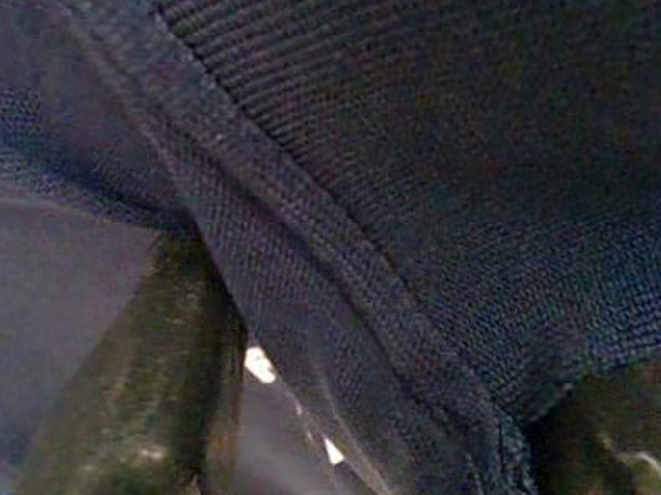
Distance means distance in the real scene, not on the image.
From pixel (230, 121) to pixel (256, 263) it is 1.6 centimetres.
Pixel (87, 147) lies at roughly 8.2 centimetres from the camera.
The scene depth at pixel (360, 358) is 7.3 centimetres.
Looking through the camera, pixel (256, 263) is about 6.9 centimetres away.
